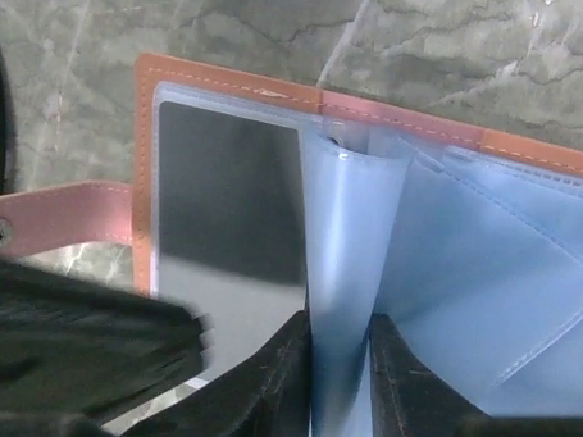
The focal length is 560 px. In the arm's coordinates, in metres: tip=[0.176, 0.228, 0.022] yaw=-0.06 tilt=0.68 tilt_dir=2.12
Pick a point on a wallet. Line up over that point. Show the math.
Wallet: at (546, 259)
Spot straight below the gripper: (360, 307)
Gap right in the picture ~ 0.050 m
Gap up in the picture ~ 0.023 m
Picture right, in the arm's axes = (cos(yaw), sin(yaw)) = (cos(-0.06), sin(-0.06)) = (0.998, -0.060)
Picture up, in the arm's axes = (-sin(yaw), cos(yaw)) = (0.060, 0.998)
Move = gap right * picture right + gap up * picture up = 0.050 * (0.998, -0.060) + 0.023 * (0.060, 0.998) = (0.051, 0.020) m
Goal = tip + move = (0.176, 0.228) + (0.051, 0.020) = (0.227, 0.248) m
Distance to move = sqrt(0.051**2 + 0.020**2) = 0.055 m
Lined up to begin with (within 0.02 m)? 0.055 >= 0.02, so no
